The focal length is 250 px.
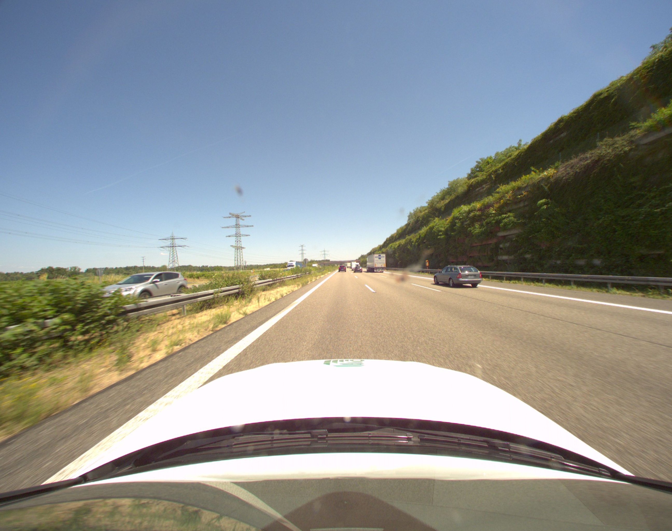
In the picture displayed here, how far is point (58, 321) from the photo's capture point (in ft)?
12.2

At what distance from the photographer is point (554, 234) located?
1905 centimetres

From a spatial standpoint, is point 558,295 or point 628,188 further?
point 628,188

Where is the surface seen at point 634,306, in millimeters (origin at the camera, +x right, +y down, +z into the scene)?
(9592, 1354, 8219)

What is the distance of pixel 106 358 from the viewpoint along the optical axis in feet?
12.9

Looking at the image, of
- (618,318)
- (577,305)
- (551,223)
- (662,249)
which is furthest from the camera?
(551,223)

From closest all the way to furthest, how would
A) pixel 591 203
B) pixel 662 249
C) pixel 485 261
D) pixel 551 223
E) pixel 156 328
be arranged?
pixel 156 328, pixel 662 249, pixel 591 203, pixel 551 223, pixel 485 261

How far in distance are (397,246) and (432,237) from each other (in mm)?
29813

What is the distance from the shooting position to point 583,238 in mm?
16725

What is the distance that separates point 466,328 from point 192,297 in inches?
311

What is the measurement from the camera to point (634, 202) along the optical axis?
13970mm

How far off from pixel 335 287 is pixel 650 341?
47.2 ft

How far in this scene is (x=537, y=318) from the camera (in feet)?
22.3

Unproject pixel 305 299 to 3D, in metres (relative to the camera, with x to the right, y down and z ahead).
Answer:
(-1.65, 1.63, 11.57)

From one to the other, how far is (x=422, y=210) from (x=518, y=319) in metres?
74.9

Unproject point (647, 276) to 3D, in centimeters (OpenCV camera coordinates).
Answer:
(1573, 61, 1290)

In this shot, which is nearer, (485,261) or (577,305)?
(577,305)

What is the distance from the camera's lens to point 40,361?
384cm

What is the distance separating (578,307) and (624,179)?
503 inches

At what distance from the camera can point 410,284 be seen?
1971 centimetres

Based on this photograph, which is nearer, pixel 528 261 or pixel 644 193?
pixel 644 193

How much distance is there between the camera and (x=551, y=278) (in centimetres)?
1780

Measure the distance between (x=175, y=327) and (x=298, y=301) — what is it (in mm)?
5121
